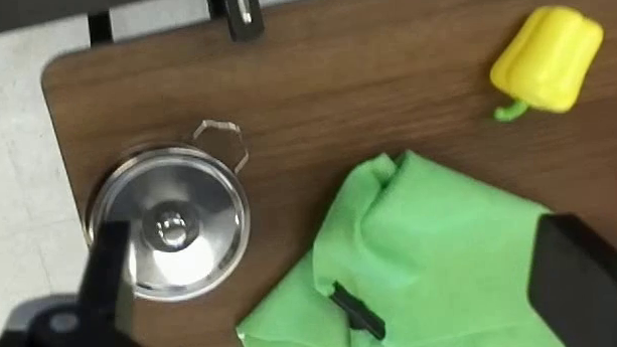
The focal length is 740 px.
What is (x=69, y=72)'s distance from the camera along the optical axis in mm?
457

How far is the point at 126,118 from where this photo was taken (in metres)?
0.472

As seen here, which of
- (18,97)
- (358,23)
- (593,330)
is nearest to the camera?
(593,330)

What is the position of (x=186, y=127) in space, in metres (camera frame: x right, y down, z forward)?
(-0.081, -0.031, 0.480)

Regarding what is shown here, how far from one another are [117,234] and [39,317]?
0.035 metres

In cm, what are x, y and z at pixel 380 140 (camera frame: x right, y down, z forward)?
(4.7, -2.2, 50.5)

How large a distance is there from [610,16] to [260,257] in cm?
27.8

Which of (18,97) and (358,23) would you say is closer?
(358,23)

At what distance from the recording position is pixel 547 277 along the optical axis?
0.536ft

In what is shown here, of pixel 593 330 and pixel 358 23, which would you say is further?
pixel 358 23

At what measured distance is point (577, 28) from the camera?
0.469 metres

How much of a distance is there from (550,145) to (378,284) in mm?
149

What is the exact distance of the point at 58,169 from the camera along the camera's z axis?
3.977 feet

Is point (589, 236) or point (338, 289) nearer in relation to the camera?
point (589, 236)

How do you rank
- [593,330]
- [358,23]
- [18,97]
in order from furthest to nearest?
[18,97] → [358,23] → [593,330]

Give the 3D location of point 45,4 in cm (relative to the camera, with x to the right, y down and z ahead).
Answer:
(-16.3, -10.5, 44.1)

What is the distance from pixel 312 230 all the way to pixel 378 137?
78 mm

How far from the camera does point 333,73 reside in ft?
1.598

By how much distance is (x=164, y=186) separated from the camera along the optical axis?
450mm

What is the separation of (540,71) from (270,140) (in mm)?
171

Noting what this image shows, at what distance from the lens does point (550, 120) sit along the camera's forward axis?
51.8 cm

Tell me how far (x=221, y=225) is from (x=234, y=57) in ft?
0.356

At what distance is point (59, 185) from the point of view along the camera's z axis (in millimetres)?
1219
